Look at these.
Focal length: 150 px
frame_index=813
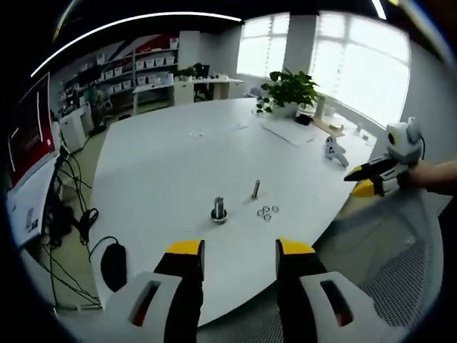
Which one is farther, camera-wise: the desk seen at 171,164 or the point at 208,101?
Probably the point at 208,101.

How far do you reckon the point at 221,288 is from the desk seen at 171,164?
approx 15.6in

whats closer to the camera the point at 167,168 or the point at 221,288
The point at 221,288, by the look of it.

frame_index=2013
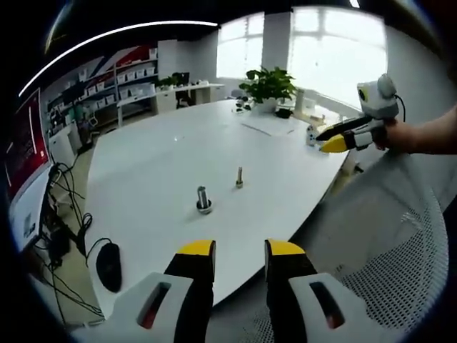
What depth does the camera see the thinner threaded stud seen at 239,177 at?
I'd estimate 15.7in.

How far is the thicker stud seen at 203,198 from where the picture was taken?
Roughly 12.4in.

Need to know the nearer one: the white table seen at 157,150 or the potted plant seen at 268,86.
The white table sits closer.

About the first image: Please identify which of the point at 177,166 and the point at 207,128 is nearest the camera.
Should be the point at 177,166.

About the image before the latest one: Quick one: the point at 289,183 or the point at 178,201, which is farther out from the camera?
The point at 289,183 is more distant.

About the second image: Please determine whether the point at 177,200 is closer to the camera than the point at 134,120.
yes

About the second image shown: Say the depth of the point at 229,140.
Its depth is about 25.4in.

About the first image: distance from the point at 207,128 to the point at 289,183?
roughly 18.9in

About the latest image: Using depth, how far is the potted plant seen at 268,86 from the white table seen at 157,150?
Close to 32.1in.

